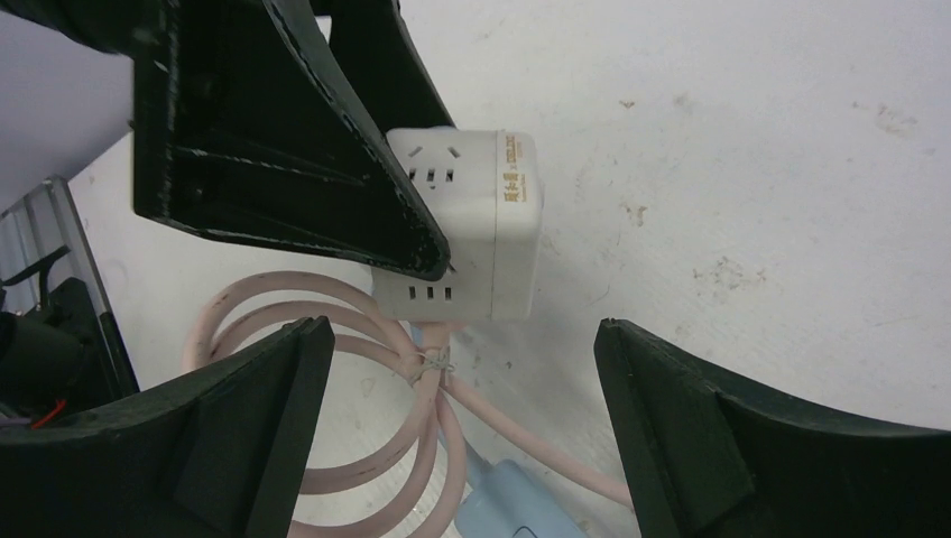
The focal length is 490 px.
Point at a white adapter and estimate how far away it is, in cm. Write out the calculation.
Location: (470, 168)
Endpoints: (452, 320), (463, 131)
Size in the image = sqrt((463 - 452)^2 + (320 - 131)^2) = 189 px
True size: about 6.8 cm
Distance from the camera = focal length * true size / size in the image = 490 * 6.8 / 189 = 17.6 cm
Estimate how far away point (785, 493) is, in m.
0.063
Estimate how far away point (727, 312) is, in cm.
27.1
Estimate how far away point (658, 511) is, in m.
0.105
